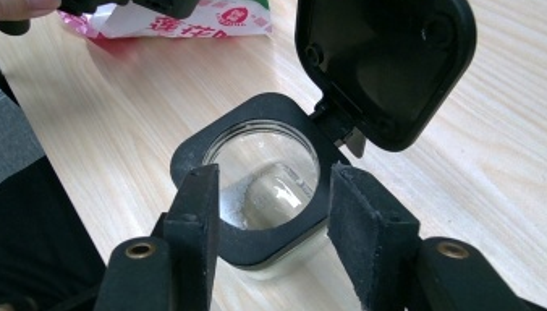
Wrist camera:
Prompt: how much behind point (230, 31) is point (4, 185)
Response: Approx. 6.2cm

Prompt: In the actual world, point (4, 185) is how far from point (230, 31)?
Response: Approx. 30.5cm

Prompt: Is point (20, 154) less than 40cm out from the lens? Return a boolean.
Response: False

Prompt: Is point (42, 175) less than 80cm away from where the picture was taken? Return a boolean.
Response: True

